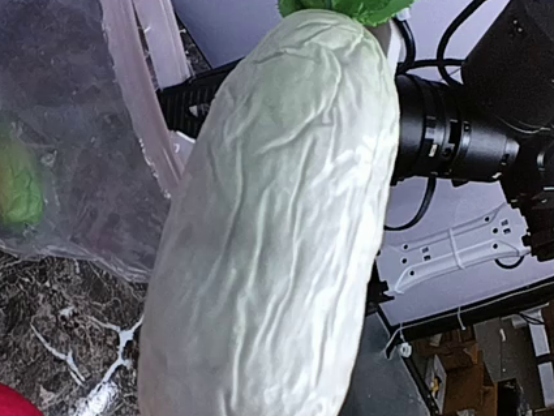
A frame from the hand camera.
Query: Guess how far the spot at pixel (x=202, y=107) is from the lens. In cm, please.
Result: 21.5 cm.
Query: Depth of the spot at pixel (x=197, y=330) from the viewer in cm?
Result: 8.0 cm.
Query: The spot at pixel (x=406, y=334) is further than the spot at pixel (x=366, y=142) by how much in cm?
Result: 77.1 cm.
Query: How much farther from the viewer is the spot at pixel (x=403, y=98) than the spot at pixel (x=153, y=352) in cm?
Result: 13.8 cm.
